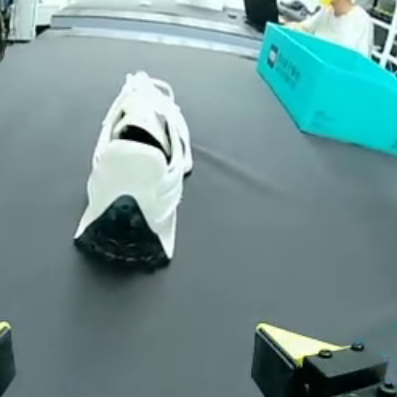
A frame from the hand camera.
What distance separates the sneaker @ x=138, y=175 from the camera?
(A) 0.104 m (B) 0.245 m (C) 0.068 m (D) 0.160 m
B
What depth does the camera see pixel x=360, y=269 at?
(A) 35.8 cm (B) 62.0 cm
A
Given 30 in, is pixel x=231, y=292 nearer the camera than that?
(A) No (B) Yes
B
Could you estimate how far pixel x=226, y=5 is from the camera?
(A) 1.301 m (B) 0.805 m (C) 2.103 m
C
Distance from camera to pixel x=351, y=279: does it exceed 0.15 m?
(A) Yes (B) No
A
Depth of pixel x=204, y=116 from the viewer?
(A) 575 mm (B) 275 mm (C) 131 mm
A
